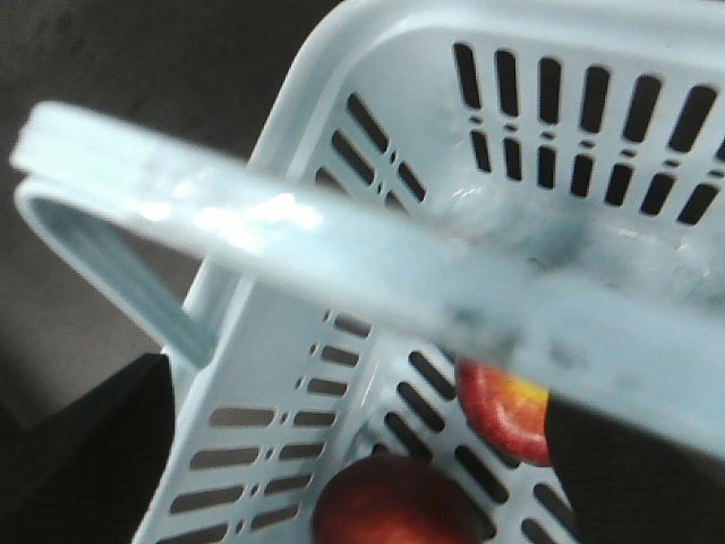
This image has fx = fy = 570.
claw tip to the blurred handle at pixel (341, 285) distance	5cm
